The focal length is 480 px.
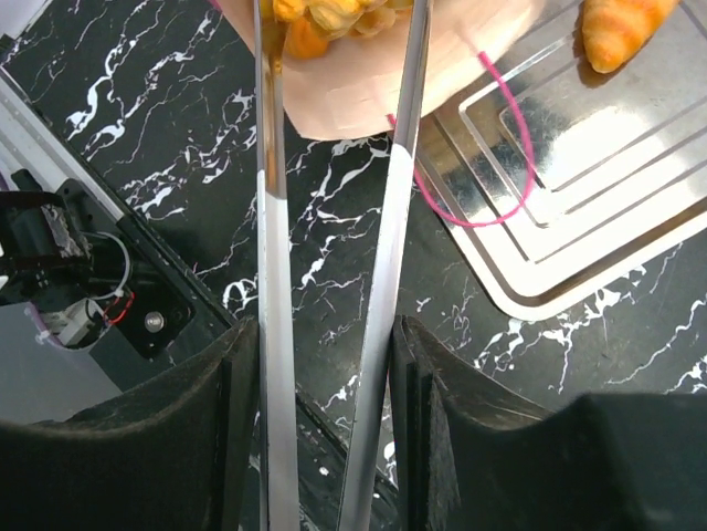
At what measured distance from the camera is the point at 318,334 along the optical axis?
1.427 feet

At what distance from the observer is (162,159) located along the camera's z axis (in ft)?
1.557

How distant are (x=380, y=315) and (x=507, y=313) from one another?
0.295m

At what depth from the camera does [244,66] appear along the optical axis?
46.4 centimetres

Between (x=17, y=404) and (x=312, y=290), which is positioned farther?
(x=17, y=404)

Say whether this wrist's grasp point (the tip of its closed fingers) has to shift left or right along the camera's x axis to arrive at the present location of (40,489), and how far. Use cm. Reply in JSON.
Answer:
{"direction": "left", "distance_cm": 2.2}

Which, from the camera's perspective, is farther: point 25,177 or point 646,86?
point 25,177

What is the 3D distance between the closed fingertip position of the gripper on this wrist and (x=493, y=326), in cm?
29.0

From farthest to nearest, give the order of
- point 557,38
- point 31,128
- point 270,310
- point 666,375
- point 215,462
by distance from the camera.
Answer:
point 31,128 → point 557,38 → point 666,375 → point 270,310 → point 215,462

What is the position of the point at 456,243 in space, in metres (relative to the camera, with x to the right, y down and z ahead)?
(0.090, -0.019, 0.418)

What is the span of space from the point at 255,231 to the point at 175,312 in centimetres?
11.0

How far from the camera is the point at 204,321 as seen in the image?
459 mm

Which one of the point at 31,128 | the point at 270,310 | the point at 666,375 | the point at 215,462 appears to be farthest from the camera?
the point at 31,128

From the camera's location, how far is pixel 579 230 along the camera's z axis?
0.398 metres

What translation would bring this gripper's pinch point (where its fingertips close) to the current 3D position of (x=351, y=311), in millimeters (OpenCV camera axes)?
(6, 23, 282)

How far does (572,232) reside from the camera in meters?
0.399

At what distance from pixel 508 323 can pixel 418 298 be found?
7.9cm

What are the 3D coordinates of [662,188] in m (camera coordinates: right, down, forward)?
(0.252, -0.063, 0.388)

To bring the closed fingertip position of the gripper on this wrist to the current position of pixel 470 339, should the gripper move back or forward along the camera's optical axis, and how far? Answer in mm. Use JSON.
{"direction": "forward", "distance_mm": 261}

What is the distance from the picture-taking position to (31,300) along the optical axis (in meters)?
0.359

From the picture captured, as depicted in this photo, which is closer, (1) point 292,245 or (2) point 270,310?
(2) point 270,310

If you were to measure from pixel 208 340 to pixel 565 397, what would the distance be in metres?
0.323

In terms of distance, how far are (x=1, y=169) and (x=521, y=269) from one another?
54.4cm

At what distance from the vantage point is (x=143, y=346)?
1.518 ft

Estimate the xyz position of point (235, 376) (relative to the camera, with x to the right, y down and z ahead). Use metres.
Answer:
(-0.027, 0.026, 0.110)

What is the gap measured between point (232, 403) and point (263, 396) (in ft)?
0.071

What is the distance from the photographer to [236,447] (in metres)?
0.112
